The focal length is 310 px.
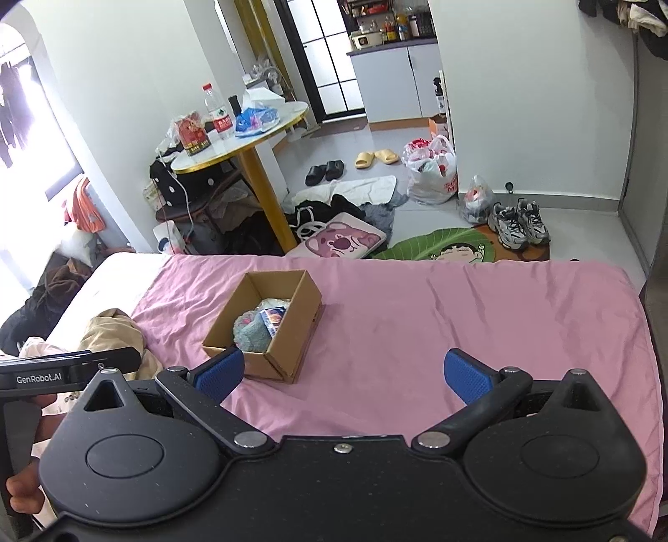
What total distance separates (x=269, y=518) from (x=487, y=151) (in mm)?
1492

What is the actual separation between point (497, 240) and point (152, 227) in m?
1.768

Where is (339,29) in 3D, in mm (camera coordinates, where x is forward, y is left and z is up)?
(2258, 38, 2323)

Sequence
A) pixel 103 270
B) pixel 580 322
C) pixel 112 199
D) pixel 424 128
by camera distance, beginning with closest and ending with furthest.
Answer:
pixel 580 322 → pixel 103 270 → pixel 112 199 → pixel 424 128

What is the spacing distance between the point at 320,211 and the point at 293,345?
43.64 inches

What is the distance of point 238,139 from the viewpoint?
905 mm

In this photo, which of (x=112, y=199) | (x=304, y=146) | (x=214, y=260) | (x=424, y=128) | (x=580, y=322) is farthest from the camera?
(x=304, y=146)

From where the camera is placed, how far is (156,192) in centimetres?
143.3

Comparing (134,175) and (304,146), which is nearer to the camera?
(134,175)

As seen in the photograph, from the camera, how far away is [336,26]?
2241 millimetres

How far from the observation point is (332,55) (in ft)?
8.176

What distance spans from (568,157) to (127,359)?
1.594 metres

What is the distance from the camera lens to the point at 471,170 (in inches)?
52.33

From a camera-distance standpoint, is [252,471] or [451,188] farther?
[451,188]

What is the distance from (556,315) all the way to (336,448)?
1.729 ft

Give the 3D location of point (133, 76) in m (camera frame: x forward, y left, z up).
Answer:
(1.134, 1.142, 1.082)

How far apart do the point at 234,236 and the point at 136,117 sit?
0.913 meters

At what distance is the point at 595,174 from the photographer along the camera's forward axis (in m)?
1.054

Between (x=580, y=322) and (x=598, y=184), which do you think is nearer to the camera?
(x=580, y=322)

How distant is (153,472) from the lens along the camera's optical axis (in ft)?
0.131

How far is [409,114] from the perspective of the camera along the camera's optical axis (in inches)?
90.65

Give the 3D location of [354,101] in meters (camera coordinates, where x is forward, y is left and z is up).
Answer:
(2.812, -0.107, 1.773)

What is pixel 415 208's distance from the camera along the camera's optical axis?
1544mm
